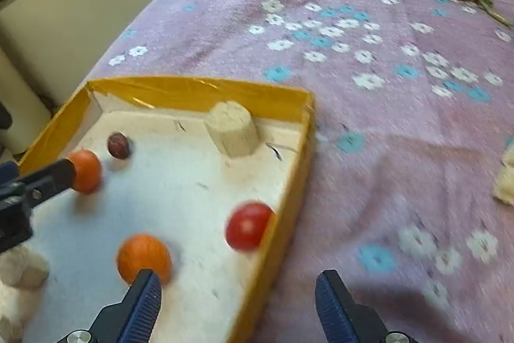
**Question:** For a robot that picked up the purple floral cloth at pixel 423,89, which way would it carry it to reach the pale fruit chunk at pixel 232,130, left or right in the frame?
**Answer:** left

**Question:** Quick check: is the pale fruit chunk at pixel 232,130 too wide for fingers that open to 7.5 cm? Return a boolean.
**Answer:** false

